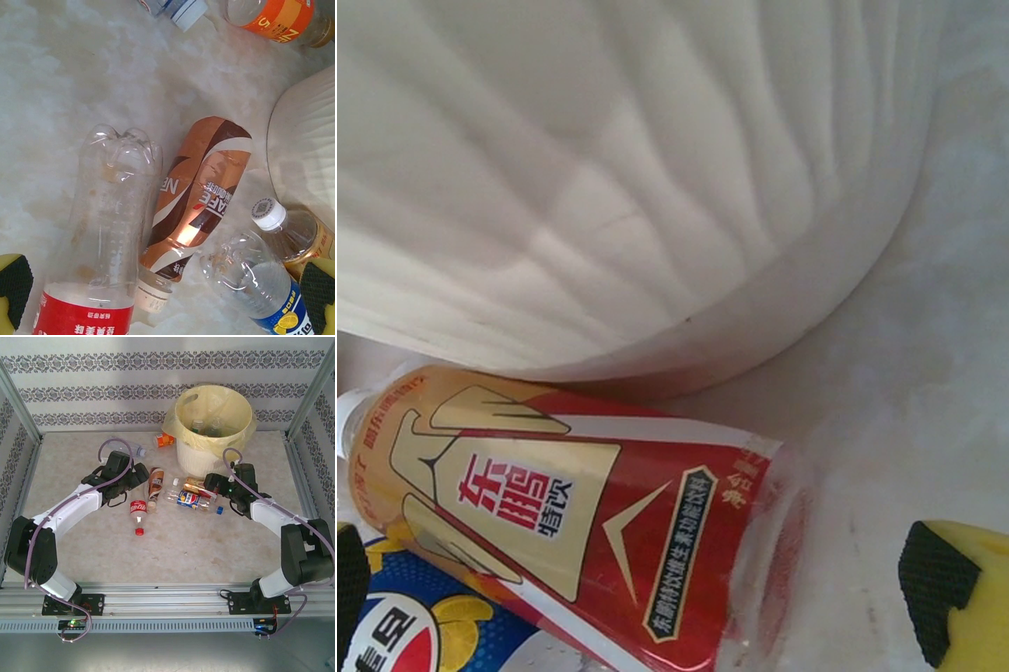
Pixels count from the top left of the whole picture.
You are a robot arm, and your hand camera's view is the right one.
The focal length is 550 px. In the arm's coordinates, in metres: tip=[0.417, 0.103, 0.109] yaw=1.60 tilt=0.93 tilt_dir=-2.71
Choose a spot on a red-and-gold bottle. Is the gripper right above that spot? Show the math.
Red-and-gold bottle: at (577, 532)
Where the gripper would land: (702, 552)
Error right in the image ≈ -0.032 m
Error up in the image ≈ 0.005 m
Image right, in the arm's axes = (cos(yaw), sin(yaw)) = (cos(1.60), sin(1.60)) = (-0.029, 1.000)
Image up, in the arm's axes = (-sin(yaw), cos(yaw)) = (-1.000, -0.029)
Move = error right × image right + error up × image up = -0.032 × (-0.029, 1.000) + 0.005 × (-1.000, -0.029) = (-0.004, -0.032) m
Target = tip + move = (0.417, 0.103) + (-0.004, -0.032) = (0.413, 0.071) m
Length of the move = √((-0.004)² + (-0.032)²) = 0.032 m
Lined up (within 0.02 m)? 0.032 ≥ 0.02, so no
